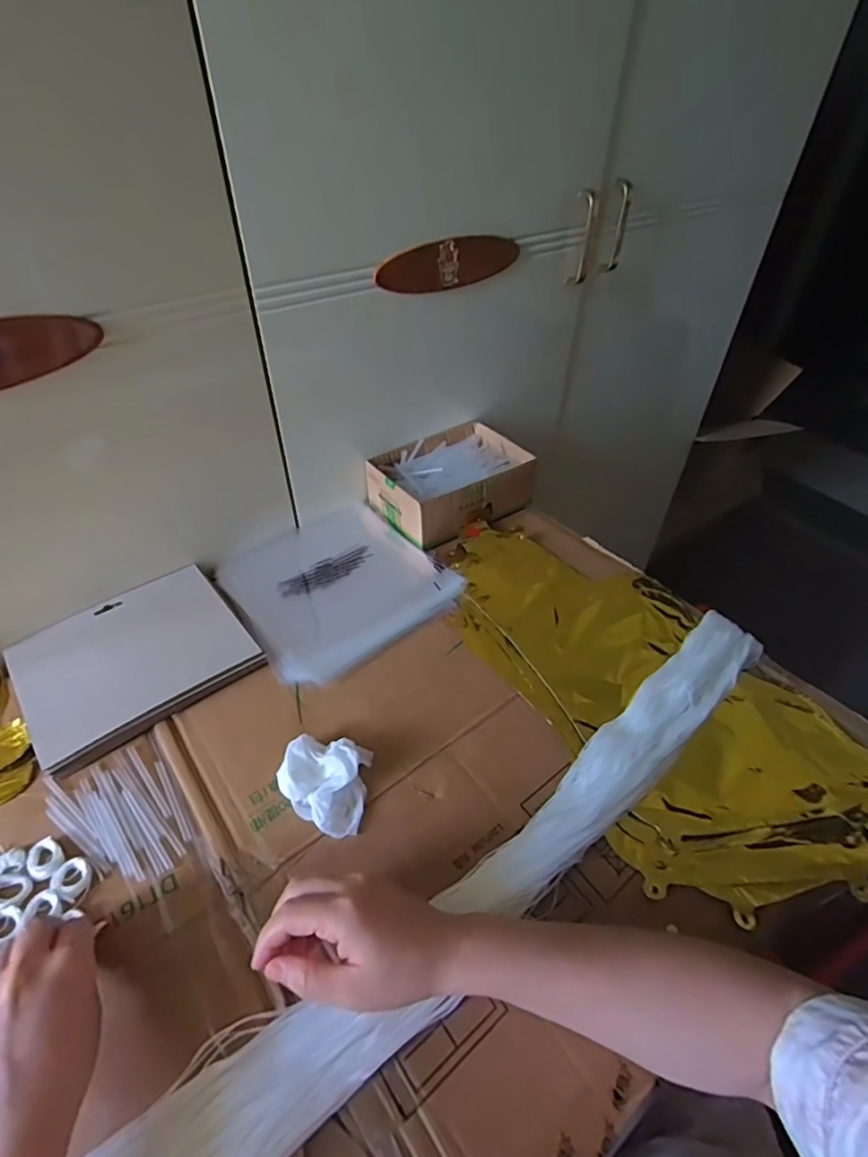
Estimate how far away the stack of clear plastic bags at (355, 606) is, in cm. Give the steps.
Edges: (282, 681), (456, 572)
Actual span: about 23.3 cm
Span in the image = sqrt((456 - 282)^2 + (681 - 572)^2) = 205 px
Focal length: about 550 px
Depth = focal length * actual span / span in the image = 550 * 23.3 / 205 = 62.5 cm
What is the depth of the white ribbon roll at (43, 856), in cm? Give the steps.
Edges: (59, 843), (28, 874)
Actual span: about 3.2 cm
Span in the image = sqrt((59 - 28)^2 + (874 - 843)^2) = 44 px
Depth = focal length * actual span / span in the image = 550 * 3.2 / 44 = 40.0 cm
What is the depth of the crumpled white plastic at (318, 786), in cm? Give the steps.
Edges: (340, 738), (340, 839)
Actual span: about 8.0 cm
Span in the image = 839 - 738 = 101 px
Depth = focal length * actual span / span in the image = 550 * 8.0 / 101 = 43.6 cm
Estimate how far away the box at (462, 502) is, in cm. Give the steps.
Edges: (375, 512), (528, 452)
Actual span: about 21.3 cm
Span in the image = sqrt((528 - 375)^2 + (512 - 452)^2) = 164 px
Depth = focal length * actual span / span in the image = 550 * 21.3 / 164 = 71.4 cm
